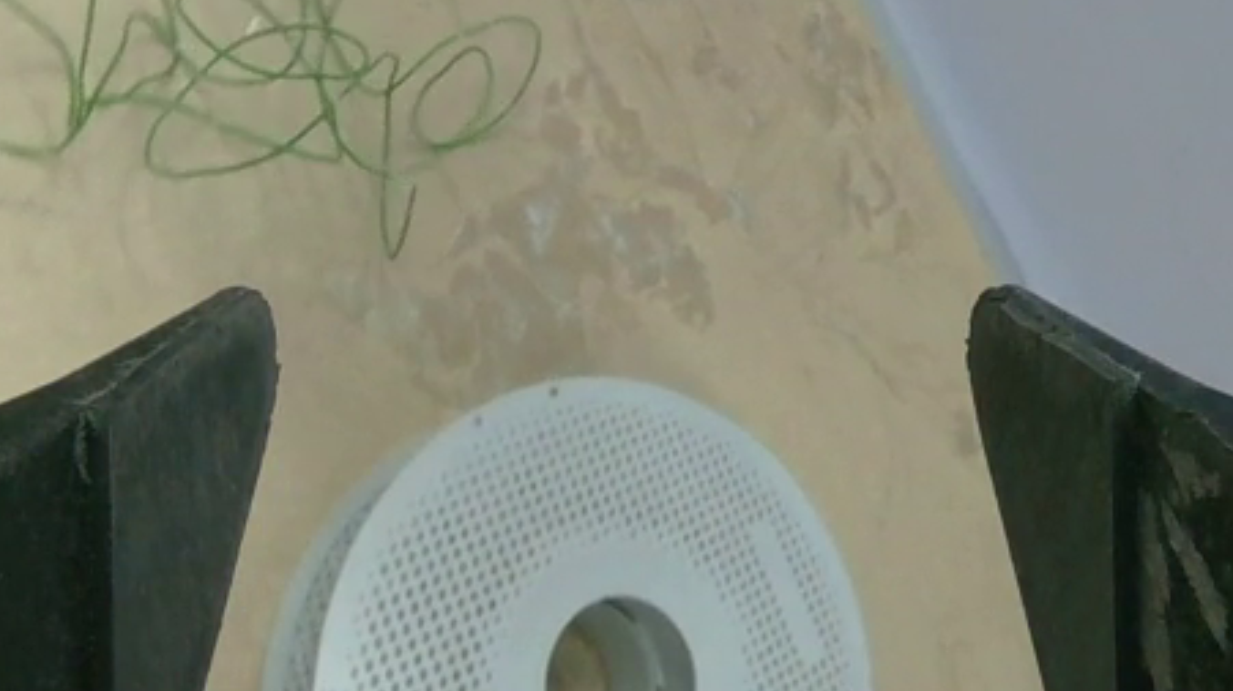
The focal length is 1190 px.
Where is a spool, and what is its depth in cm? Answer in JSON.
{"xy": [567, 654], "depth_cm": 40.3}
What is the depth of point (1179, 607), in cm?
9.4
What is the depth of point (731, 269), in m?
0.542
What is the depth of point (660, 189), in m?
0.537
